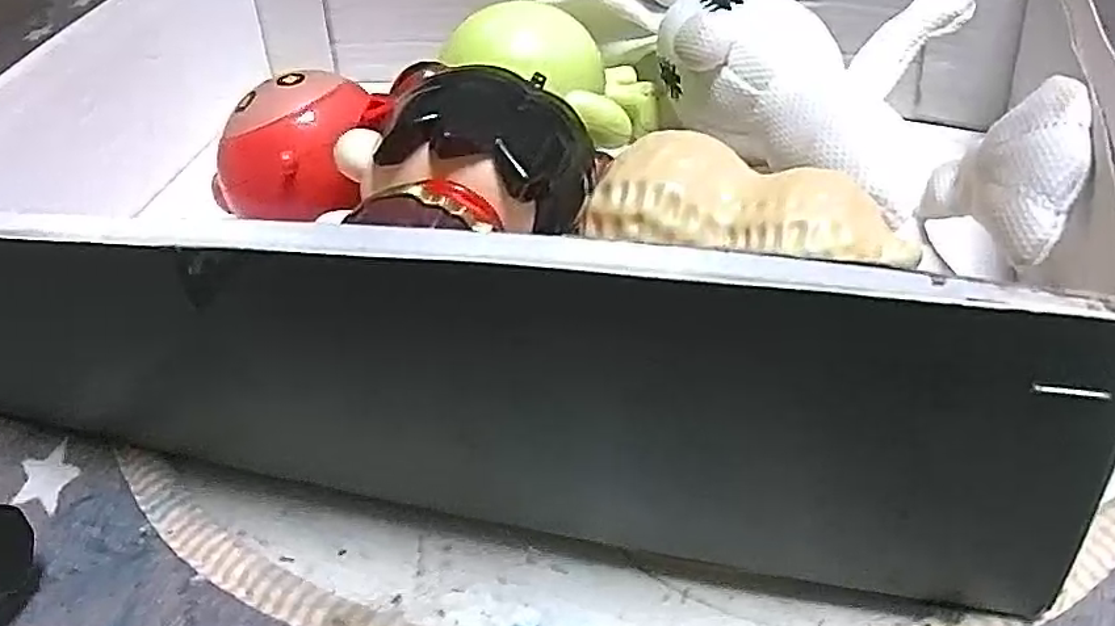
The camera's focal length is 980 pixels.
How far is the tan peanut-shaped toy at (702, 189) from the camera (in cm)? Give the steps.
Actual span ≈ 6.0 cm
Edge pixels: (601, 180), (879, 207)
Span in pixels = √((879 − 601)² + (207 − 180)²) = 279 px
Distance from the camera = focal length × actual span / span in pixels = 980 × 6.0 / 279 = 21.1 cm
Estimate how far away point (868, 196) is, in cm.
21.7
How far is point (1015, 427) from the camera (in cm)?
13.3
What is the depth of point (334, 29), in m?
0.332
